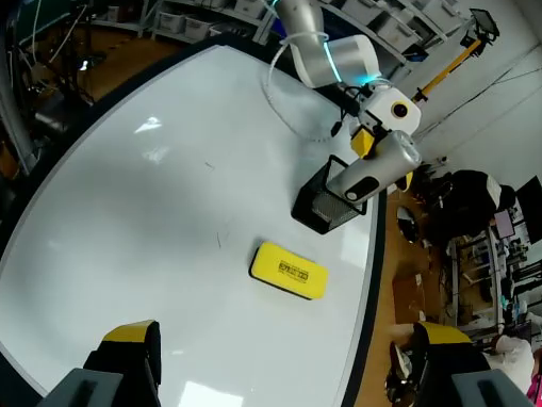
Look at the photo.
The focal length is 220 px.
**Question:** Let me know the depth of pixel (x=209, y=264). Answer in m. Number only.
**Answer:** 0.280

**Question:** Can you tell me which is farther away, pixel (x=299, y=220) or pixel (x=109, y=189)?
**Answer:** pixel (x=299, y=220)

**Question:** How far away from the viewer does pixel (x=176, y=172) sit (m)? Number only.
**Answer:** 0.322

